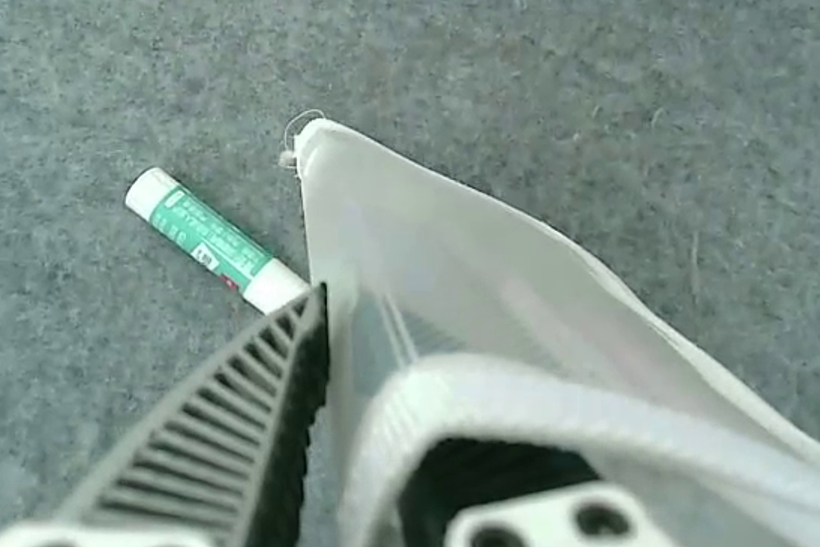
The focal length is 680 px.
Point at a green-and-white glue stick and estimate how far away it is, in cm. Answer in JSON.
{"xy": [210, 243], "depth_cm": 27.7}
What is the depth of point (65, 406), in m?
0.27
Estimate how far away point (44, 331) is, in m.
0.27
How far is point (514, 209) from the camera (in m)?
0.31
